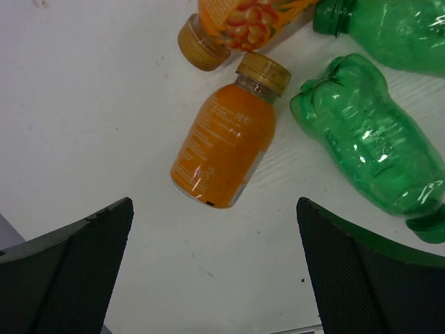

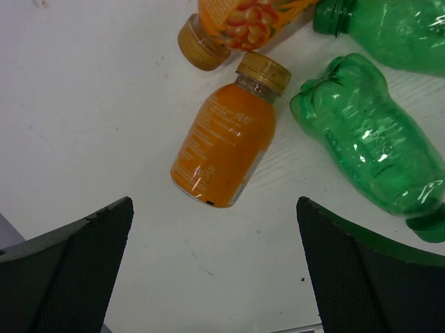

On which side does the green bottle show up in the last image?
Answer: right
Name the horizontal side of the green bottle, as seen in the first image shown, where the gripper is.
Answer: left
